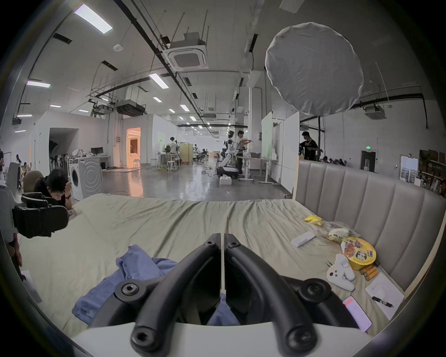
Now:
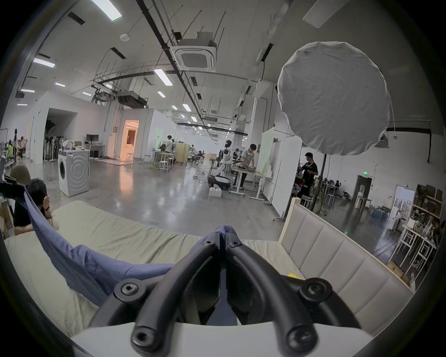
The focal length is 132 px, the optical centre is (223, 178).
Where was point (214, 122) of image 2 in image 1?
[213, 118]
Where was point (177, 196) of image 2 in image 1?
[190, 189]
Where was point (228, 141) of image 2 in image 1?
[231, 132]
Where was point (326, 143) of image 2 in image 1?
[314, 105]
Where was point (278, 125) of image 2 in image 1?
[277, 113]
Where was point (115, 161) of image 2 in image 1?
[123, 169]
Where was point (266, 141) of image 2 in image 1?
[266, 127]
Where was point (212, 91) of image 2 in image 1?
[206, 88]
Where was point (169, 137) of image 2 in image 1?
[172, 138]
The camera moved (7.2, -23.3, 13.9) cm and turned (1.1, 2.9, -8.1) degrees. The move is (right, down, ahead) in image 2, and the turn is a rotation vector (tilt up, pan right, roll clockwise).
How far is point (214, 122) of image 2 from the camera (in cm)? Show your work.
Match in image 1: (213, 118)
Lens distortion: too large to triangulate
Depth ≈ 686.6 cm
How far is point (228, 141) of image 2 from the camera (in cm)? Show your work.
Match in image 1: (231, 132)
Lens distortion: small
With the camera's turn undone = (231, 132) rotated by (-1.1, -2.9, 8.1) degrees = (230, 136)
Disparity in y = 136 − 141 = -5 px, too small to triangulate
Depth ≈ 402.8 cm
